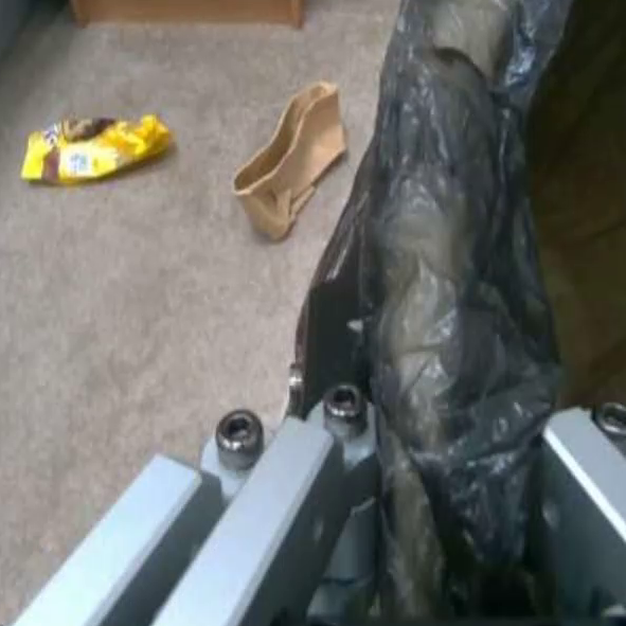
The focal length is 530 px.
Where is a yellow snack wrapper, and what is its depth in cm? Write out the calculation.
Location: (75, 151)
Endpoints: (25, 154), (169, 146)
Size in pixels = √((169 - 25)² + (154 - 146)²) = 144 px
Actual size ≈ 18.3 cm
Depth = focal length · actual size / size in pixels = 530 · 18.3 / 144 = 67.4 cm
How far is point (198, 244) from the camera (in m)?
0.609
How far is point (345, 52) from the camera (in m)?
0.839
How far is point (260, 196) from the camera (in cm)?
57.2
